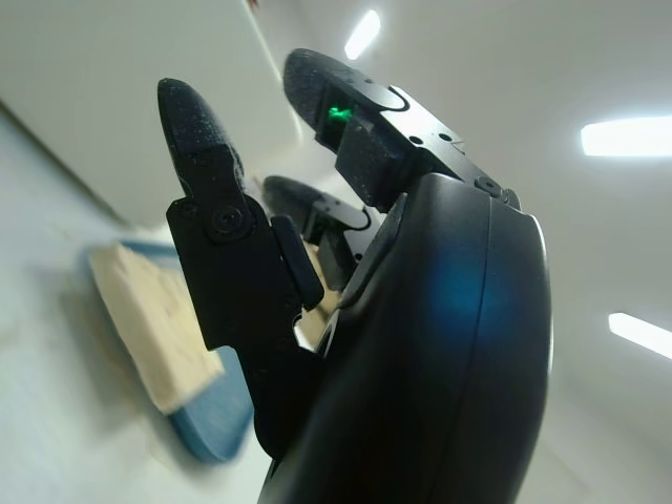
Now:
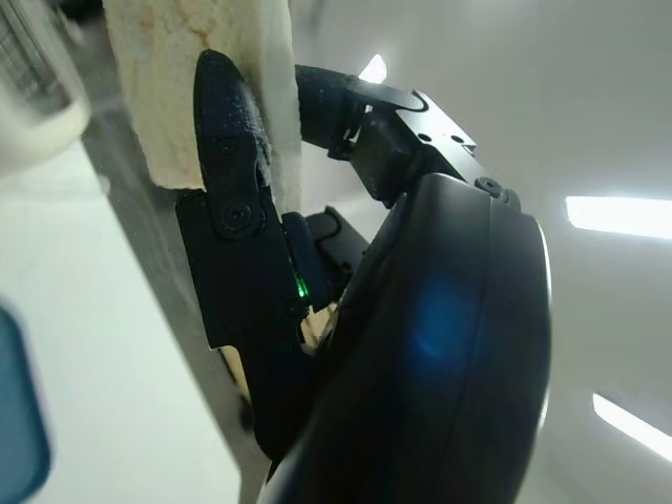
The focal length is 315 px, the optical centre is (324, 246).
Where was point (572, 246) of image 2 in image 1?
[585, 174]
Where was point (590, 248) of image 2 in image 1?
[602, 173]
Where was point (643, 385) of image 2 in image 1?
[660, 296]
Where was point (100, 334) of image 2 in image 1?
hidden
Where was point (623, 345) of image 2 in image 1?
[639, 262]
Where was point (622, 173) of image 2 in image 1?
[628, 97]
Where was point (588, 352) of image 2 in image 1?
[606, 272]
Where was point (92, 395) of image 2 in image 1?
hidden
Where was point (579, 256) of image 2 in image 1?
[591, 183]
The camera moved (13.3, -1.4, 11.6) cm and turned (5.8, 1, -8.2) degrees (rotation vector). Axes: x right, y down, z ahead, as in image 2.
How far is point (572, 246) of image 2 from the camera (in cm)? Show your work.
Same point in image 1: (585, 174)
Lens distortion: small
With the camera's turn undone = (585, 174) rotated by (-5.8, -1, 8.2) degrees = (578, 244)
Shift in x = 578 - 572 = 6 px, too small to triangulate
Depth: about 186.9 cm
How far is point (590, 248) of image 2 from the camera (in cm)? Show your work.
Same point in image 1: (602, 173)
Lens distortion: small
With the camera's turn undone = (602, 173) rotated by (-5.8, -1, 8.2) degrees = (594, 245)
Shift in x = 594 - 590 = 4 px, too small to triangulate
Depth: about 179.2 cm
